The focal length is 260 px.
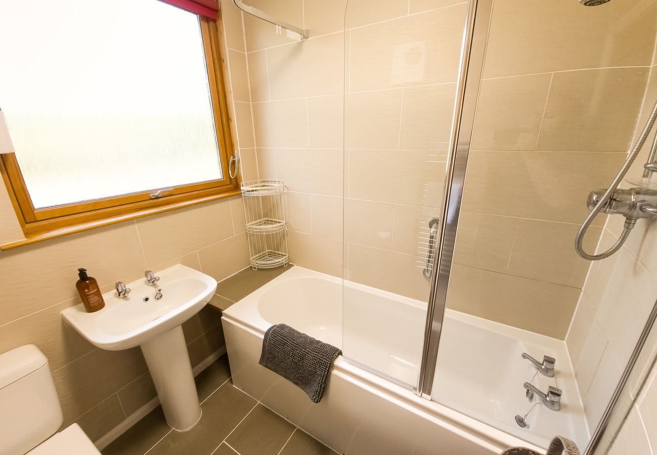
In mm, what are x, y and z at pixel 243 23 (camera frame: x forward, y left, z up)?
(1597, 519, 1245)

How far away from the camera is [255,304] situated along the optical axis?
1499 millimetres

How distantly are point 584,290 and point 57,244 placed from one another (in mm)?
2181

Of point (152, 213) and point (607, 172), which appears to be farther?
point (152, 213)

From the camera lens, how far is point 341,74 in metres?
1.40

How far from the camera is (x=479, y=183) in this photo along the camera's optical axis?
4.00 feet

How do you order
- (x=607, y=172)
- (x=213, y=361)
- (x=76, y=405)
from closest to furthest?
(x=607, y=172) → (x=76, y=405) → (x=213, y=361)

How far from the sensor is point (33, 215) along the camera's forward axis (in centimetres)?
102

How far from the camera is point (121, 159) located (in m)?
1.26

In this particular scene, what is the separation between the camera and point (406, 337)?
1466 millimetres

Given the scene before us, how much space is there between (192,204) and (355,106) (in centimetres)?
105

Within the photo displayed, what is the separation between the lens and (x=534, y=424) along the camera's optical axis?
946mm

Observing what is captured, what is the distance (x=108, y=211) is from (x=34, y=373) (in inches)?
25.8

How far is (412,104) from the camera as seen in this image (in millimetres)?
1254

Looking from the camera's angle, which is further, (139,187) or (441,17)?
(139,187)

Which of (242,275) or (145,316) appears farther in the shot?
(242,275)

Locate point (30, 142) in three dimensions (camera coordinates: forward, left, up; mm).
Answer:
(1000, 1138, 323)

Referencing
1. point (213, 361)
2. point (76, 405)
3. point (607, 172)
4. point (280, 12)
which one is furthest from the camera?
point (213, 361)

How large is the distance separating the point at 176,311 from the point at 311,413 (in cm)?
79

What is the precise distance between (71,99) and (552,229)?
6.86 ft

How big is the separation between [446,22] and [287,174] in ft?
3.70

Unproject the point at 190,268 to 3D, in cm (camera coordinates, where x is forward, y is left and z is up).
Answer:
(147, 78, -23)

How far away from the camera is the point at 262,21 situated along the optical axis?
1.53m
